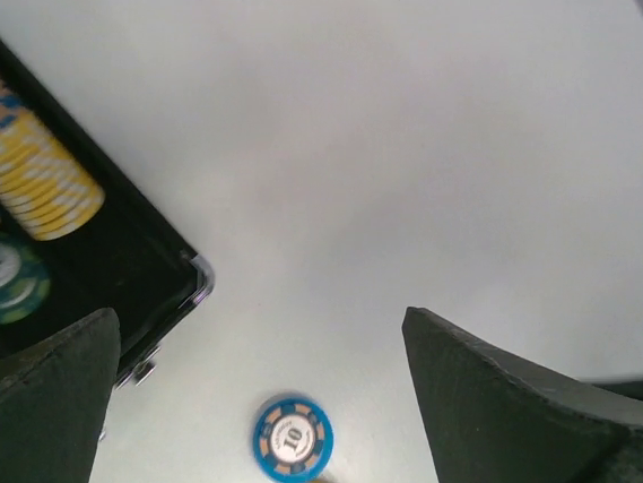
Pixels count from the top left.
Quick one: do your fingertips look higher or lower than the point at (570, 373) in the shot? higher
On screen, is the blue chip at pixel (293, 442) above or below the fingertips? below
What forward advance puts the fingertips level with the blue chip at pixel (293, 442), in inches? 0.7
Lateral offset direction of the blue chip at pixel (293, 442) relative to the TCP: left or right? right
